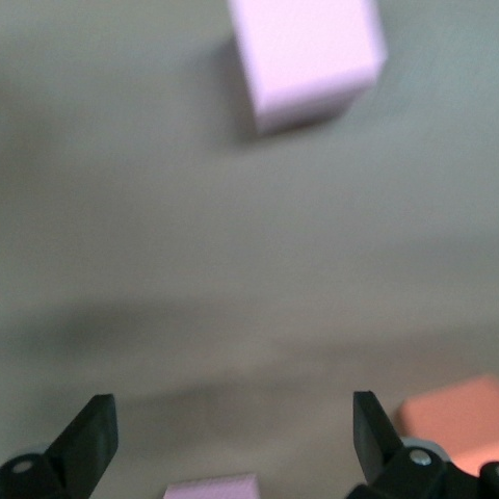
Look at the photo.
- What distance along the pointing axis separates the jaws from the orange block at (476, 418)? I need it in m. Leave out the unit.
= 0.065
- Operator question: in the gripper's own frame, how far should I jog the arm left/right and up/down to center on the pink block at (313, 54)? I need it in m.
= 0.033 right, 0.145 up
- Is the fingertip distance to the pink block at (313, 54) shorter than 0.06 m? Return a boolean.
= false
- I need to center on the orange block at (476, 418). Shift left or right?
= right
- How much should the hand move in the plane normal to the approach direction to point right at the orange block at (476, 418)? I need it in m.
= 0.137 right, 0.047 down
